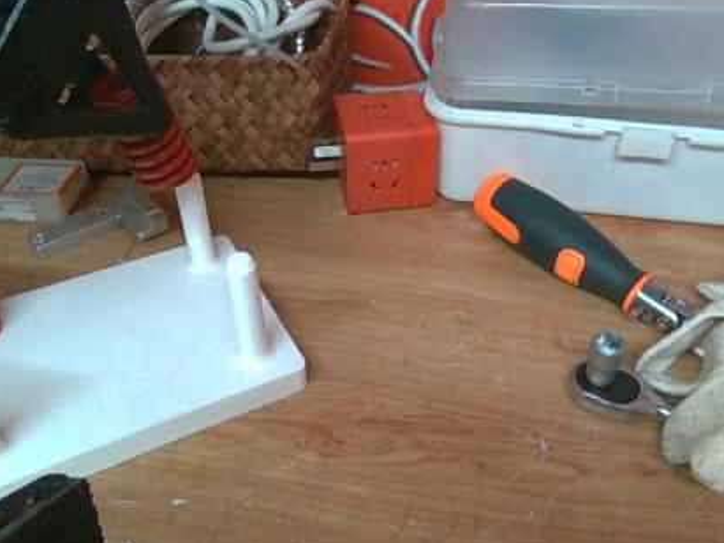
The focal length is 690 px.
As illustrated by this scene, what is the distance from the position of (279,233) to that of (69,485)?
13.76 inches

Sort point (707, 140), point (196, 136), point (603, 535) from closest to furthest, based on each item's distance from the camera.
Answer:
point (603, 535)
point (707, 140)
point (196, 136)

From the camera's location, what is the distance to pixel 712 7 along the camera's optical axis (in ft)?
1.19

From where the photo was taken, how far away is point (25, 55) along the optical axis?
0.21 m

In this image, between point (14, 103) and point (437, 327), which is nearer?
point (14, 103)

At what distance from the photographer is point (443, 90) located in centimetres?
41.3

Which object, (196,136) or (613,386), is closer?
(613,386)

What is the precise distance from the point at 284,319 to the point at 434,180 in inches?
5.48

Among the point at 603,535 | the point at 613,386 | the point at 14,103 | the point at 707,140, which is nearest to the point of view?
the point at 14,103

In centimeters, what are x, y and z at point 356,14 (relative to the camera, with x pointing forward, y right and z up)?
(58.2, -0.4, 21.8)

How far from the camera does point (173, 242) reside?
43.3cm

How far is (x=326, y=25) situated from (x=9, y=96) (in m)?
0.30

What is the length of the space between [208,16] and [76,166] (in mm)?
138

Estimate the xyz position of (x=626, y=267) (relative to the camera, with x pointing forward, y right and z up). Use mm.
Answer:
(368, 146, 2)

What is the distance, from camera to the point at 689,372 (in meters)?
0.34

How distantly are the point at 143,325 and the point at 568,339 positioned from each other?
0.22 m

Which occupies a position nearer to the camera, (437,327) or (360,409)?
(360,409)

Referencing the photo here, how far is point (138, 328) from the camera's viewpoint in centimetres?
35.4

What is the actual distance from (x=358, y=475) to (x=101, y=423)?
0.12 meters

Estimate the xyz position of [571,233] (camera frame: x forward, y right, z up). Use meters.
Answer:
(0.383, 0.120, 0.022)

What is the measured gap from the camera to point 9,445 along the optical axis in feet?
0.99

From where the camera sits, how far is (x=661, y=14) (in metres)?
0.37

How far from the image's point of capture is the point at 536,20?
37.8cm
